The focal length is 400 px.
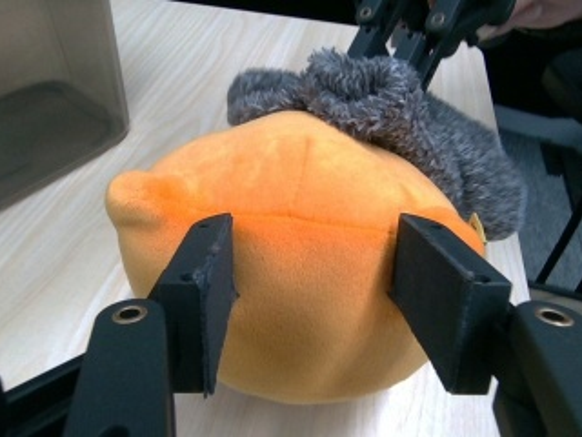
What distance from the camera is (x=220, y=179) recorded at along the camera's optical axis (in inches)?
3.94

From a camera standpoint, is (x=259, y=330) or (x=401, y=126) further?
(x=401, y=126)

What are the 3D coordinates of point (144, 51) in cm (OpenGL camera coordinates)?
(-14.2, 16.1, -37.6)

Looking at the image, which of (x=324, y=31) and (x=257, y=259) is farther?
(x=324, y=31)

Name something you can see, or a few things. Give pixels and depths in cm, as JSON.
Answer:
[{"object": "orange plush toy", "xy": [304, 254], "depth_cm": 9.1}]

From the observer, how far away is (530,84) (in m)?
1.134

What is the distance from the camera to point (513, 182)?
0.190 m

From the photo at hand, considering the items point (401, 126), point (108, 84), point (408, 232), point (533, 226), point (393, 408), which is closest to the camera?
point (408, 232)

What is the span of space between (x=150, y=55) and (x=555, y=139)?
4.693 feet

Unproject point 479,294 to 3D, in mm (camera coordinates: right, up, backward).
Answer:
(30, -12, -63)

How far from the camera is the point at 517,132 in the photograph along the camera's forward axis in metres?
1.369

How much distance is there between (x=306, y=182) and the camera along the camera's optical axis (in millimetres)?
96

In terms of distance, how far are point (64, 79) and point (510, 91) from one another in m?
1.264

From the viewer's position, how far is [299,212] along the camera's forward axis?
9.3 centimetres

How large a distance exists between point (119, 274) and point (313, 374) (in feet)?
0.519

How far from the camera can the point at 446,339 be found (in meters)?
0.069

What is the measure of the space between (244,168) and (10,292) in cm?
18.2

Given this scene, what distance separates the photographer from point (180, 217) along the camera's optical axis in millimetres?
102
